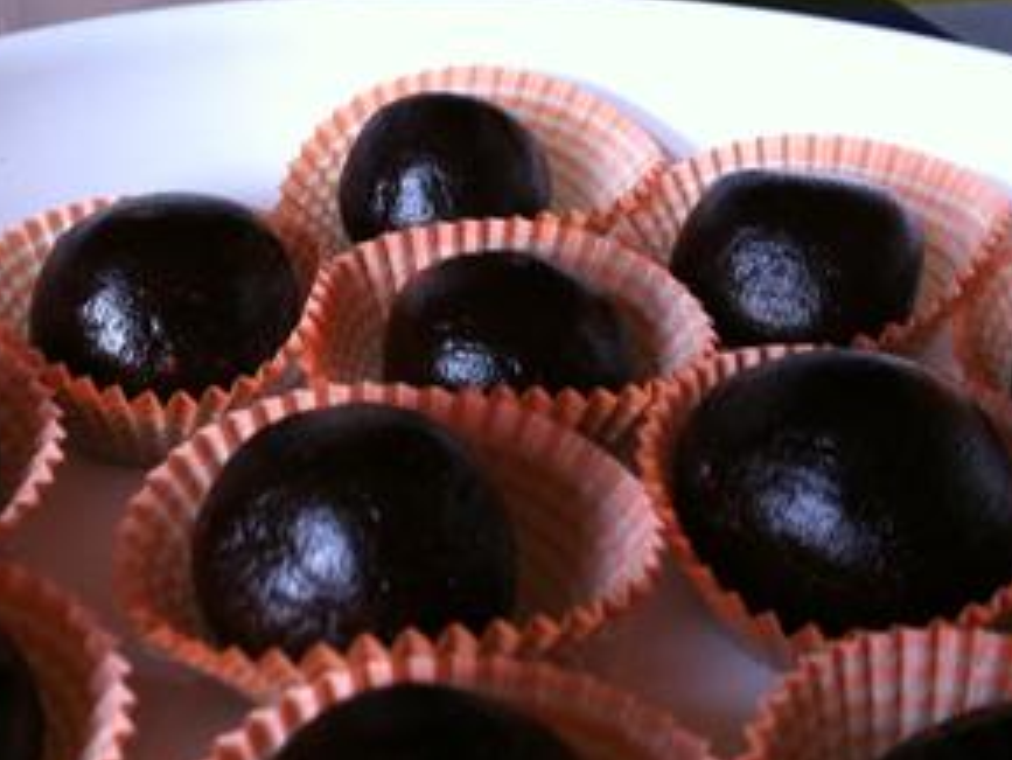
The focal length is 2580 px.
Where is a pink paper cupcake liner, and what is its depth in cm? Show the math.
Pixel: (516, 457)
Opposite edges: (117, 562), (649, 520)
Size in the image = sqrt((649 - 117)^2 + (562 - 520)^2) = 534 px
True size ≈ 4.4 cm
Distance = focal length * true size / size in the image = 2580 * 4.4 / 534 = 21.3 cm
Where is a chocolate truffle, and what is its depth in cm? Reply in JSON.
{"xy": [849, 492], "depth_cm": 20.4}
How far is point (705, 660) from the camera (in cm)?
21.2
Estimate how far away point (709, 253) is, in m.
0.238
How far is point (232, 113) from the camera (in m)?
0.255
